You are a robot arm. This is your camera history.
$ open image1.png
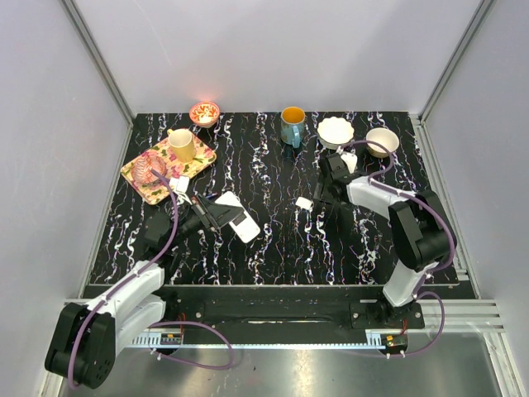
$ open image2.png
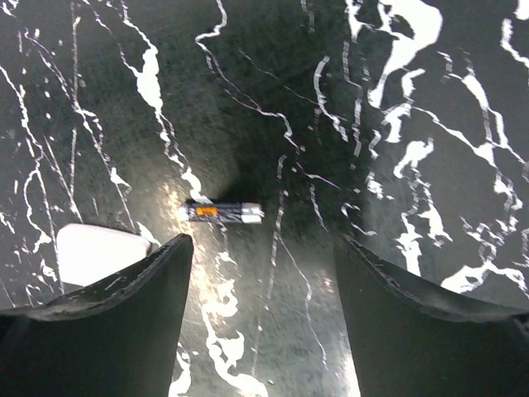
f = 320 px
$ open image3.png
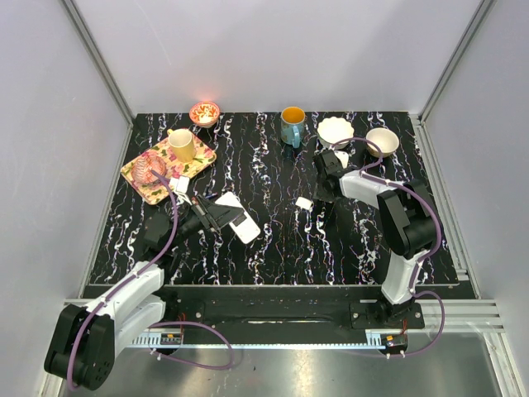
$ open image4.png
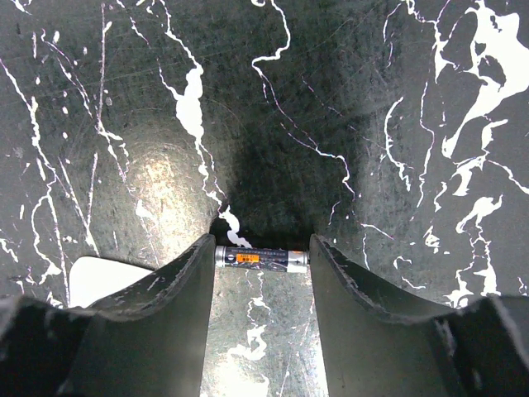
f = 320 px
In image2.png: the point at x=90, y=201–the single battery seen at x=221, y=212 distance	7.4 centimeters
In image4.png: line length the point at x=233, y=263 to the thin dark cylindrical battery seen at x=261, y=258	1.3 centimeters
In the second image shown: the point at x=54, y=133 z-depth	16.7 centimeters
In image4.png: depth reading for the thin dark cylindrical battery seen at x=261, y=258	14.7 centimeters
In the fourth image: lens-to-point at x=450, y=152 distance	13.9 centimeters
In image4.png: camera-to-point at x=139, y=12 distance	12.4 centimeters
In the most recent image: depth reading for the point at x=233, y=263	14.8 centimeters
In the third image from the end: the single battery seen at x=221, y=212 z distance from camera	16.5 centimeters
